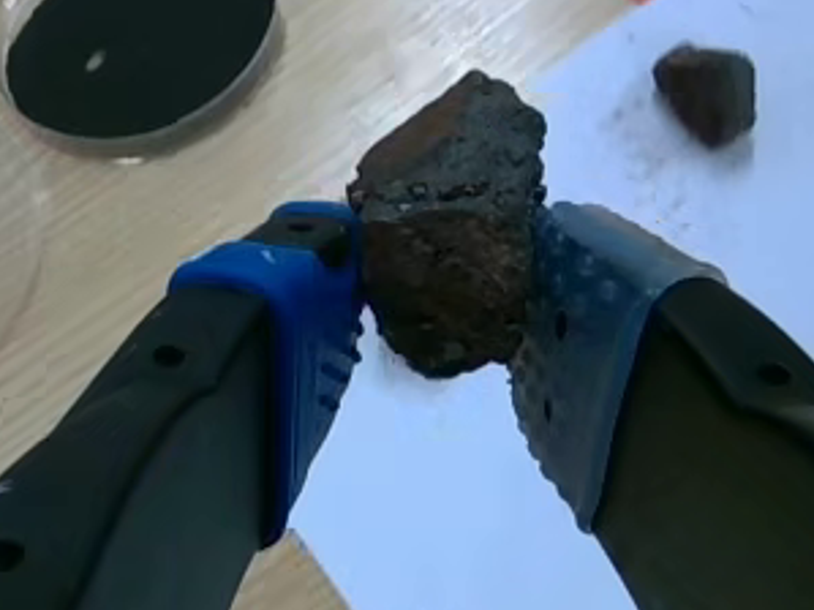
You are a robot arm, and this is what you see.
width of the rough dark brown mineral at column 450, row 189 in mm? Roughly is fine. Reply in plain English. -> To grasp the rough dark brown mineral at column 450, row 189, the gripper must open about 21 mm.
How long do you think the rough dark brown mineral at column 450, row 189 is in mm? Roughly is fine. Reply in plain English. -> Measured along its longest side, the rough dark brown mineral at column 450, row 189 is about 39 mm.
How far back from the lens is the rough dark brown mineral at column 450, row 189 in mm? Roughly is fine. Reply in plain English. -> The rough dark brown mineral at column 450, row 189 lies at roughly 136 mm from the camera.
